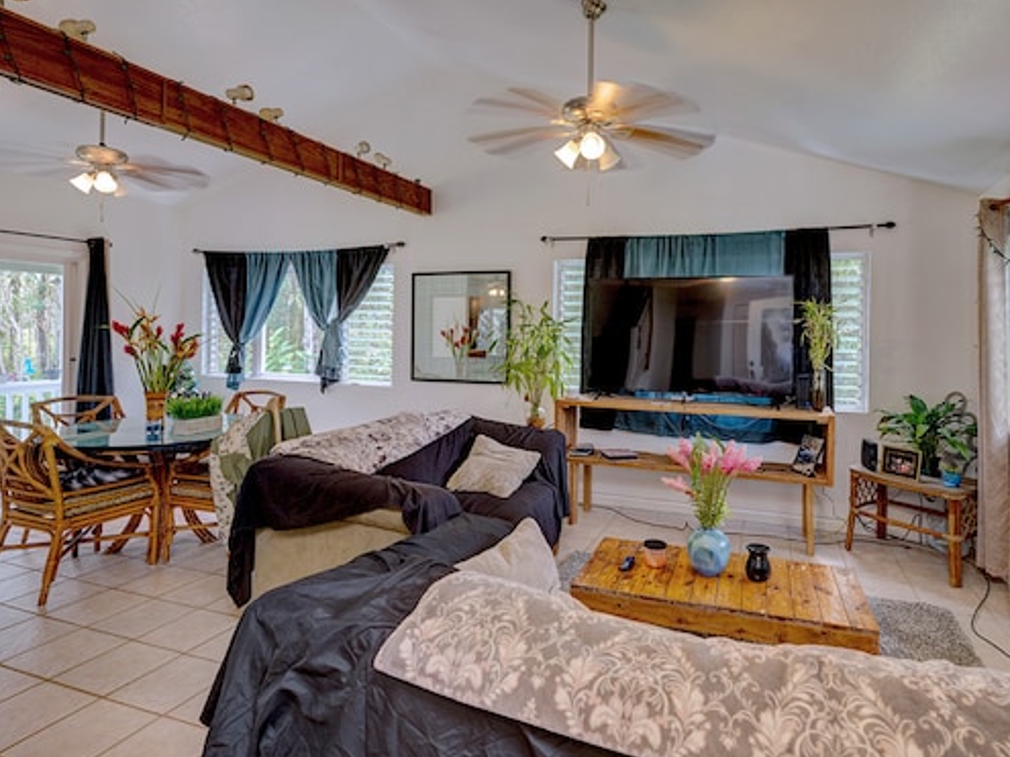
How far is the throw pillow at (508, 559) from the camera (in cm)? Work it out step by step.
Edge pixels: (456, 565), (560, 590)
Real span ≈ 27.4 cm
Span in the image = √((560 - 456)² + (590 - 565)²) = 107 px
Focal length ≈ 560 px
Depth = focal length · real span / span in the image = 560 · 27.4 / 107 = 143.4 cm
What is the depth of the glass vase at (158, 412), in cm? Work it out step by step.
Edge pixels: (155, 391), (155, 439)
Real span ≈ 29.8 cm
Span in the image = 439 - 391 = 48 px
Depth = focal length · real span / span in the image = 560 · 29.8 / 48 = 347.7 cm
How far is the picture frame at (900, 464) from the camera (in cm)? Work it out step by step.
Edge pixels: (880, 458), (919, 466)
Real span ≈ 24.9 cm
Span in the image = √((919 - 880)² + (466 - 458)²) = 40 px
Depth = focal length · real span / span in the image = 560 · 24.9 / 40 = 348.6 cm
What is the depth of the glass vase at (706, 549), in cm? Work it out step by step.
Edge pixels: (709, 528), (709, 577)
Real span ≈ 20.2 cm
Span in the image = 577 - 528 = 49 px
Depth = focal length · real span / span in the image = 560 · 20.2 / 49 = 230.9 cm
